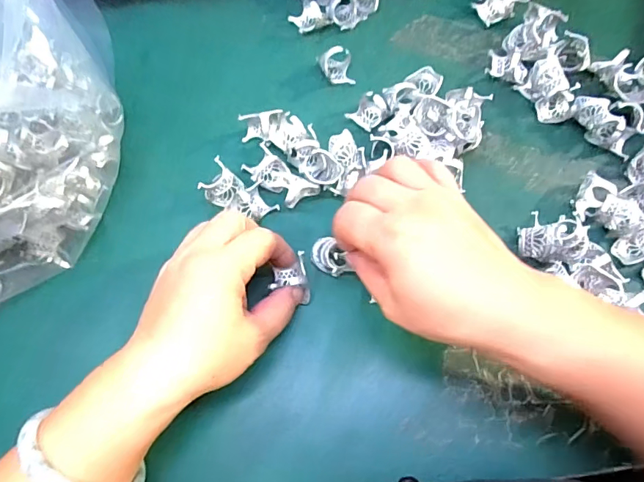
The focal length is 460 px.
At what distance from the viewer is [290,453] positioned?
27.7 centimetres

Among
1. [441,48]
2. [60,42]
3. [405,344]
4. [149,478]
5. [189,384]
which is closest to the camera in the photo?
[189,384]

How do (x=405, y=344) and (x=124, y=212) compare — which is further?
(x=124, y=212)

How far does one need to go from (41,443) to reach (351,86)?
0.321m

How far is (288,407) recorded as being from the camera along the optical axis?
285mm

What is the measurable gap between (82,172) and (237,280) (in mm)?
152

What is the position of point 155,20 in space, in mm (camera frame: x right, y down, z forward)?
(-151, -200, 415)

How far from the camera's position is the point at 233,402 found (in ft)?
0.927

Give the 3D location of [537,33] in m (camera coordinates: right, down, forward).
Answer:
(0.171, -0.166, 0.365)

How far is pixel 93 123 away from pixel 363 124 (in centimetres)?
19.7

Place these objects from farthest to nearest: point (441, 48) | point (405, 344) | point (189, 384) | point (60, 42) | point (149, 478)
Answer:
point (441, 48), point (60, 42), point (405, 344), point (149, 478), point (189, 384)

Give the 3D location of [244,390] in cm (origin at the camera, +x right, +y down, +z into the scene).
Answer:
(-4.8, 9.3, 28.6)

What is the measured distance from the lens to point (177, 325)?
0.245 m

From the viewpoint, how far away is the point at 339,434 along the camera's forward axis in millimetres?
281

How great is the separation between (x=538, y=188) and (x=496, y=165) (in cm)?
3.5

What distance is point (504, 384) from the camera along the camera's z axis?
0.951 ft

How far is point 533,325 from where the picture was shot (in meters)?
0.214

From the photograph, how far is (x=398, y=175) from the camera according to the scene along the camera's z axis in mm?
259

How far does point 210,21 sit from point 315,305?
28.3cm

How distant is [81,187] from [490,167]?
0.991ft

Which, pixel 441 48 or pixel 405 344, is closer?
pixel 405 344

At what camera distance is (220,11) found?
42.1 centimetres

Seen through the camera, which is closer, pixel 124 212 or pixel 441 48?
pixel 124 212
